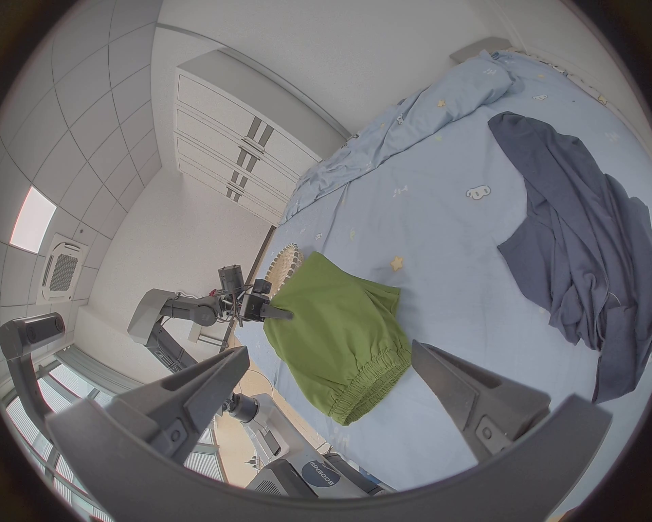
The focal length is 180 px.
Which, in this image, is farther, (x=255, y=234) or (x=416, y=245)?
(x=255, y=234)

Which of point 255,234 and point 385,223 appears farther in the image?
point 255,234

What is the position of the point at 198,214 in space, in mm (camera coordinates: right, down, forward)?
(-2551, -954, 3017)

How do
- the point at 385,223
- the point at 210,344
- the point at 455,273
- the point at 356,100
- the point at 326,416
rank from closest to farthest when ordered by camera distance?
the point at 455,273
the point at 326,416
the point at 385,223
the point at 356,100
the point at 210,344

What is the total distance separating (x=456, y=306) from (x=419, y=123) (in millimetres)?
611

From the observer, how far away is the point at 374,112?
48.90 inches

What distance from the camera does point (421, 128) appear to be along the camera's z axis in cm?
47.0

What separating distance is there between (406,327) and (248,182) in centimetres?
218.7

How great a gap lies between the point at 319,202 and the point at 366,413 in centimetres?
94.8

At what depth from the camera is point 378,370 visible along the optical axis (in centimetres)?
24.4

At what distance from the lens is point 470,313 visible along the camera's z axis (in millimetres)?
219

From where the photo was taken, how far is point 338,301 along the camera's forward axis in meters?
0.311

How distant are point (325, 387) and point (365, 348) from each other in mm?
98

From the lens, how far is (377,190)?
0.572 m

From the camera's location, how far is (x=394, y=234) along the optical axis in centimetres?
42.6

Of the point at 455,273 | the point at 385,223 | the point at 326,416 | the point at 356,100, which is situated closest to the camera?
the point at 455,273

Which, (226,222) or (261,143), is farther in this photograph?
(226,222)

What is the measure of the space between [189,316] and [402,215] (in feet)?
1.973

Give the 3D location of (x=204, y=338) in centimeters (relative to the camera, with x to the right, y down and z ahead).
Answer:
(-236.4, 149.6, 286.7)

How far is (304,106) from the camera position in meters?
1.316

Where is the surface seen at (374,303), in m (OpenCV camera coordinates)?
(0.085, 0.072, 0.297)

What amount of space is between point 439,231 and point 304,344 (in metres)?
0.350

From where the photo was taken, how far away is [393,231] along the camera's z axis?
1.419 feet
